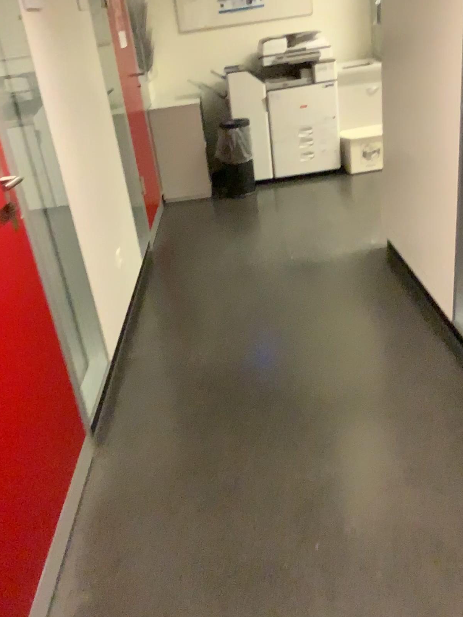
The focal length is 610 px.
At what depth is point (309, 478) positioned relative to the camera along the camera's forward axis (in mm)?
2021

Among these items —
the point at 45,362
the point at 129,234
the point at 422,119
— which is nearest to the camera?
the point at 45,362

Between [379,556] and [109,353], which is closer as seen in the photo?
[379,556]

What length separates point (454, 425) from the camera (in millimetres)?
2176

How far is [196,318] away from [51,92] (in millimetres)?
1325

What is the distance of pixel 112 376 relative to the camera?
8.77 feet

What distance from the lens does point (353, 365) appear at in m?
2.62

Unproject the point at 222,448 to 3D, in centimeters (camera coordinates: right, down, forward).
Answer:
(-3, 51, 222)

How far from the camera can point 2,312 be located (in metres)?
1.63

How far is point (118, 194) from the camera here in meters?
3.43

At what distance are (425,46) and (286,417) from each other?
1.58m

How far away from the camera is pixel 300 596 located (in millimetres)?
1612

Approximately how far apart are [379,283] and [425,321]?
1.68 ft

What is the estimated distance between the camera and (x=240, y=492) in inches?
78.7

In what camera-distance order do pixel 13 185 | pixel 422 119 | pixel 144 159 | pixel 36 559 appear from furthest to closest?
pixel 144 159 > pixel 422 119 > pixel 13 185 > pixel 36 559

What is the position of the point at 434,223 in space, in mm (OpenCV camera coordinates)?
(850, -358, 2585)

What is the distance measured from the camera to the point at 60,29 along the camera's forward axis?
8.35ft

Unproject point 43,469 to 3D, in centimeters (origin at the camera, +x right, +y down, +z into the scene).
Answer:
(-56, 47, 179)

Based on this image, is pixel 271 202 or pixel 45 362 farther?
pixel 271 202

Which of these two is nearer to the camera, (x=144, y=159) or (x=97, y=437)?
(x=97, y=437)

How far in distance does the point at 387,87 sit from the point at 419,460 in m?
1.93

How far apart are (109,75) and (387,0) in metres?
1.77

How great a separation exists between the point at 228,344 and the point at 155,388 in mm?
441
